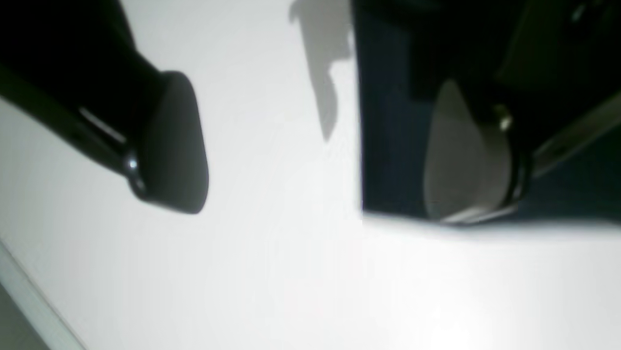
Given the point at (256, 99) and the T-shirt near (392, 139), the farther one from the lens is the point at (256, 99).
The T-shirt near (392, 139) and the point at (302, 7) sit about 121 millimeters from each other.
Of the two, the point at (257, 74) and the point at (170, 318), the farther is the point at (170, 318).
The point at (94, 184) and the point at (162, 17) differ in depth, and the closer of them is the point at (162, 17).
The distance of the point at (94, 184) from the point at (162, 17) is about 192 millimeters.
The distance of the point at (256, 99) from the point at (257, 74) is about 21 millimeters.
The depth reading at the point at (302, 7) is 253 millimeters.
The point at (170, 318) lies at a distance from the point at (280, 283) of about 140 millimeters.
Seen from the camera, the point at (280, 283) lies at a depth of 283 millimeters.
